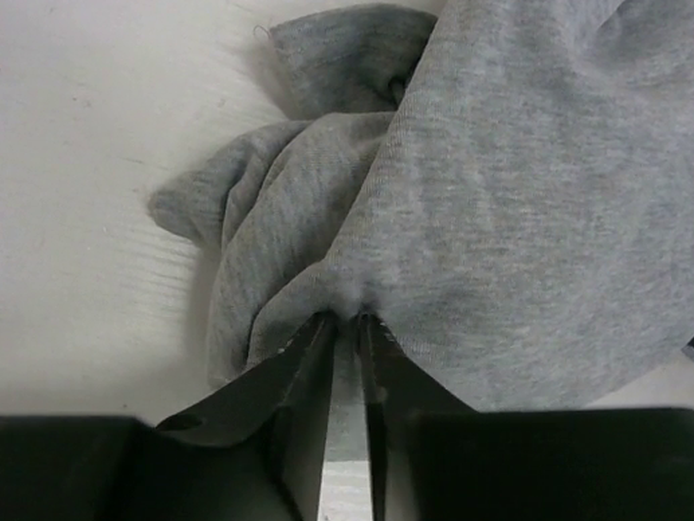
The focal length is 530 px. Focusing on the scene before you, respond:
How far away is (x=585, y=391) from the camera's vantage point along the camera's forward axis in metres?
0.191

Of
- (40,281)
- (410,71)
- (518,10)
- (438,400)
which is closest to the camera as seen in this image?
(438,400)

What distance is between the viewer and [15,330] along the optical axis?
14.0cm

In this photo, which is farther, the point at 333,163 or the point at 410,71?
the point at 410,71

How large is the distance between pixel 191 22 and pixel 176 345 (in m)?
0.103

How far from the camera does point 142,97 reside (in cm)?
16.1

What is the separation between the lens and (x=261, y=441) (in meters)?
0.063

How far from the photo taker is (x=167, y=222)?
0.158 metres

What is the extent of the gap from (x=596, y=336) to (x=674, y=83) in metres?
0.101

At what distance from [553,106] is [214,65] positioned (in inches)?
4.42

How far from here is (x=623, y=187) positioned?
0.599 feet

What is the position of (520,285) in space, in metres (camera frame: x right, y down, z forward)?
(0.055, 0.008, 0.164)

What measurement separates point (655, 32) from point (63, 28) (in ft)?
0.695

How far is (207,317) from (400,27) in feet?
0.394

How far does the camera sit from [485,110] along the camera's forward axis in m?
0.163

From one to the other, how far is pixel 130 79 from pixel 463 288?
0.119m

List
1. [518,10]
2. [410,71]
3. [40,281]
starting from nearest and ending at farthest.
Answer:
[40,281] < [518,10] < [410,71]

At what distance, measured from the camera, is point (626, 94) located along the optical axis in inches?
7.17

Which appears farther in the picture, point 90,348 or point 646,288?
point 646,288

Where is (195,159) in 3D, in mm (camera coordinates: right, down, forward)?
(-47, -32, 166)

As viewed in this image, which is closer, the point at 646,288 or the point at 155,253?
the point at 155,253

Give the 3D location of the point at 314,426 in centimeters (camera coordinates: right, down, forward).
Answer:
(-0.7, 3.7, 11.5)

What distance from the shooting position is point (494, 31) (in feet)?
0.539
